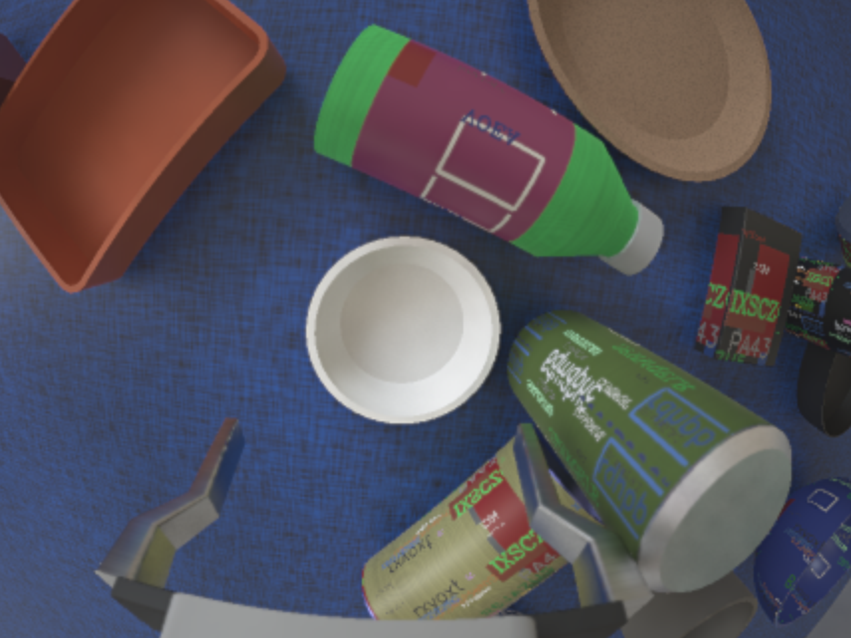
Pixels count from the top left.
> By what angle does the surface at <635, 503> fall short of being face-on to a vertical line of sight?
90°
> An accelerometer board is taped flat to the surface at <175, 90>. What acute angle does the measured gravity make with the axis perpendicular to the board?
0°
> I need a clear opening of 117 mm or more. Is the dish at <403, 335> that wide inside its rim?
No
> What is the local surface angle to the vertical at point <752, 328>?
90°
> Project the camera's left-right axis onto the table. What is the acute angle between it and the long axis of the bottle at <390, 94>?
26°
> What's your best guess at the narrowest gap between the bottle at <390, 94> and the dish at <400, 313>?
13 mm
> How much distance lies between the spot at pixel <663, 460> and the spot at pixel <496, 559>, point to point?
106 mm
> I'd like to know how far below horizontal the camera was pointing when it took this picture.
75°
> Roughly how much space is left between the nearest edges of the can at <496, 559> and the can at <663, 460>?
4 mm
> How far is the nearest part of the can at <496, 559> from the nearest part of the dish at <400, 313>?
32 mm
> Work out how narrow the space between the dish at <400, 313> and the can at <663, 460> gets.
12 mm
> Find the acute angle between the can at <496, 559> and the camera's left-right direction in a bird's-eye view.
47°
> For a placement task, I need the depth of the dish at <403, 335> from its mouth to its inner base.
17 mm
